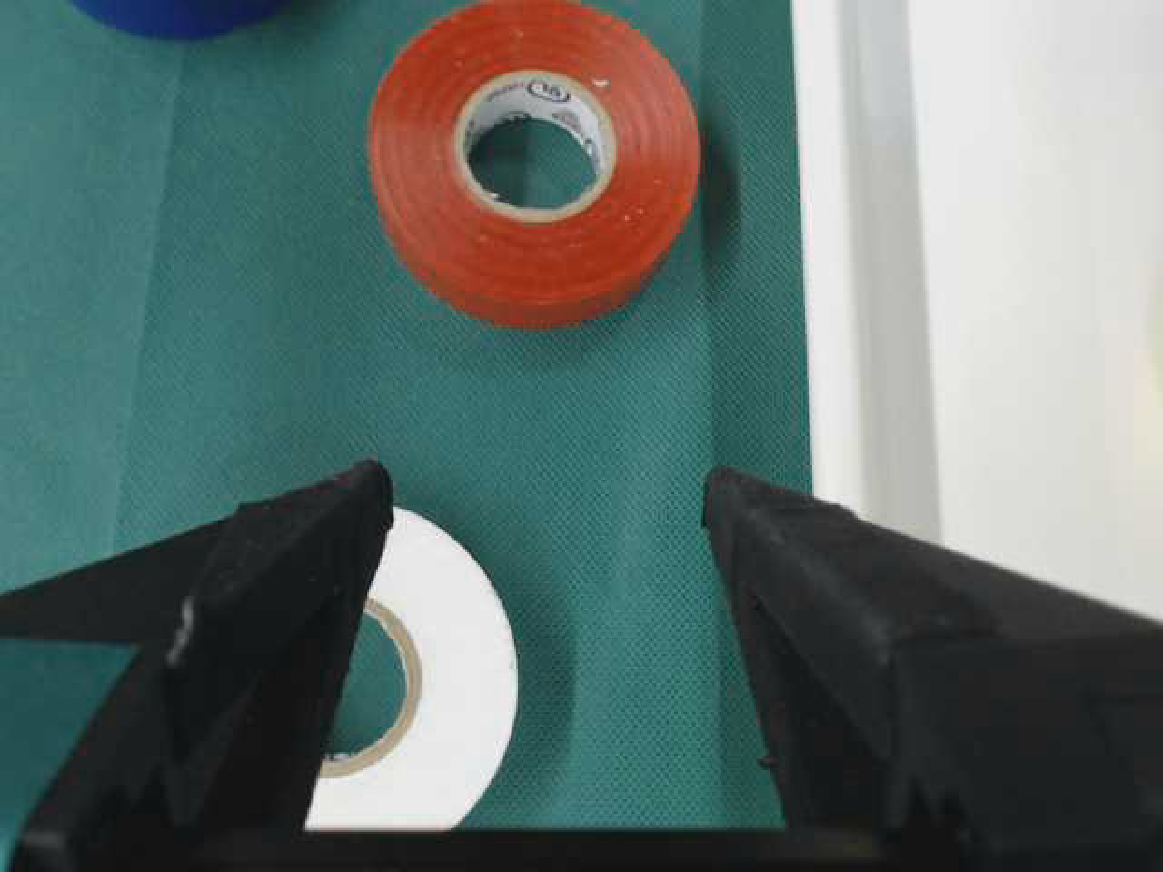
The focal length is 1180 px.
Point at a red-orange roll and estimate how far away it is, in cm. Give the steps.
Location: (558, 62)
Opposite edges: (371, 163), (698, 163)
Apparent size = 698 − 371 = 327 px
Physical size ≈ 7.2 cm
Depth = focal length × physical size / apparent size = 1180 × 7.2 / 327 = 26.0 cm
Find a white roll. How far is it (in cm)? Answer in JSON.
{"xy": [422, 776], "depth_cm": 23.4}
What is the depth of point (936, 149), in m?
0.29
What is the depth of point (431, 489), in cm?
26.3
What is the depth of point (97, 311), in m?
0.26
